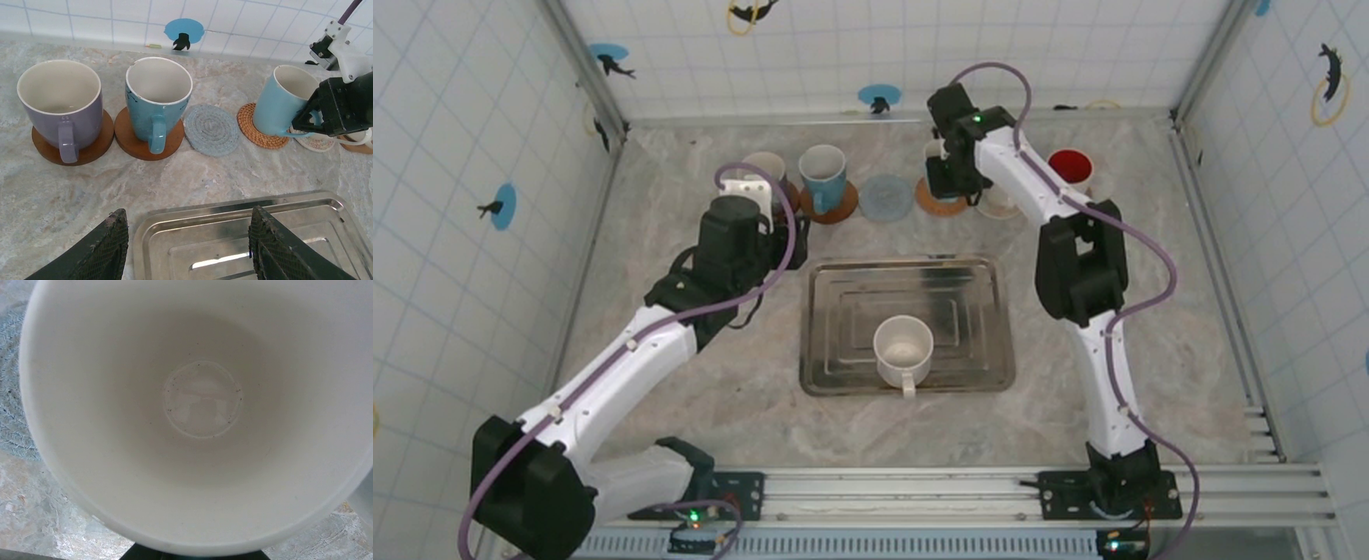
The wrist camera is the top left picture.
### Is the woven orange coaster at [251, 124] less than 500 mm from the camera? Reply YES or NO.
YES

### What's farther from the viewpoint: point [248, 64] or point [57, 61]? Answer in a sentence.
Comparing how far point [248, 64] and point [57, 61] are from the camera, the farther is point [248, 64].

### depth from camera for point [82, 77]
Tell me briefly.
The depth of point [82, 77] is 291 mm.

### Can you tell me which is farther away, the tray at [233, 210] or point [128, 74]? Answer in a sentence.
Between the tray at [233, 210] and point [128, 74], the object deeper in the scene is the tray at [233, 210].

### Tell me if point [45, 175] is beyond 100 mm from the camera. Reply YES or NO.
YES

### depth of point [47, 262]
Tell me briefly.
The camera sees point [47, 262] at a depth of 246 mm.

